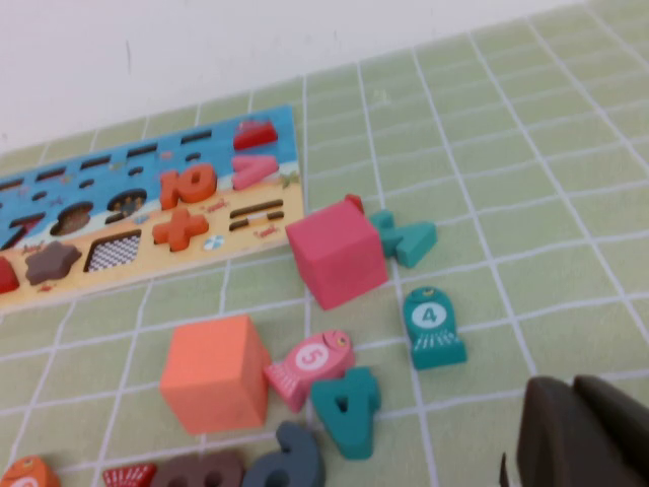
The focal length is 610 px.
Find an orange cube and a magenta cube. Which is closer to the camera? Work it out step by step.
Orange cube: pixel (213, 383), depth ≈ 25.0 cm
Magenta cube: pixel (335, 242), depth ≈ 29.7 cm
Depths: 25.0 < 29.7
Answer: orange cube
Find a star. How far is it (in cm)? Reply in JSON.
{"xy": [53, 263], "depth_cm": 38.7}
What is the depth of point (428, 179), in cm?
38.5
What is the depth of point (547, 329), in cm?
27.5
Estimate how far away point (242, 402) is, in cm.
25.7
